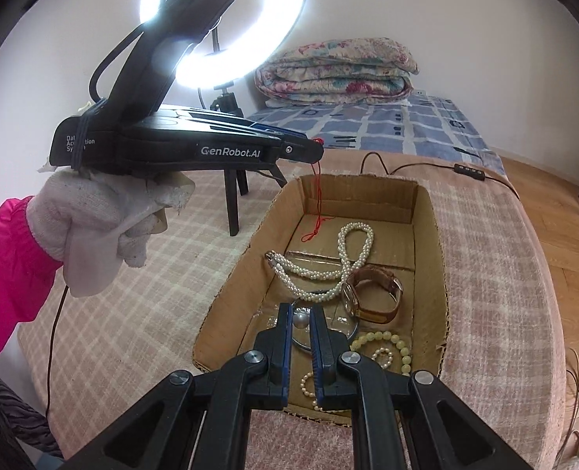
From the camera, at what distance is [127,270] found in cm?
33.8

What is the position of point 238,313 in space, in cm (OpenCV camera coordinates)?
(-4.7, 7.1, 20.8)

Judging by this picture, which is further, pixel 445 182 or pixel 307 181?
pixel 445 182

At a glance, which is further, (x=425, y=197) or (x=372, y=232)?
(x=372, y=232)

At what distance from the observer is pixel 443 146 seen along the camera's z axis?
1.662ft

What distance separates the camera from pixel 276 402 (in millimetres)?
59

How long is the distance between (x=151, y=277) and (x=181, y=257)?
58mm

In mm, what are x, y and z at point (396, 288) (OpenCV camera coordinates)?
(103, 50, 212)

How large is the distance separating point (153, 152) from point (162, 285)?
0.875 ft

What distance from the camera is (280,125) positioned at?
798 mm

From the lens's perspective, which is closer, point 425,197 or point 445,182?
point 425,197

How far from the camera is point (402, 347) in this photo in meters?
0.17

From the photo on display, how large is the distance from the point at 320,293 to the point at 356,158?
1.096 ft

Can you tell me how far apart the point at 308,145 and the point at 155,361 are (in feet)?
0.87

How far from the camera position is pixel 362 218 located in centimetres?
31.1

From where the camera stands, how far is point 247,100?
3.456 ft

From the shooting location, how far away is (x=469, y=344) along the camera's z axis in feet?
0.53

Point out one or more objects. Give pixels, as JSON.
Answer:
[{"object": "small grey pearl", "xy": [300, 319]}]
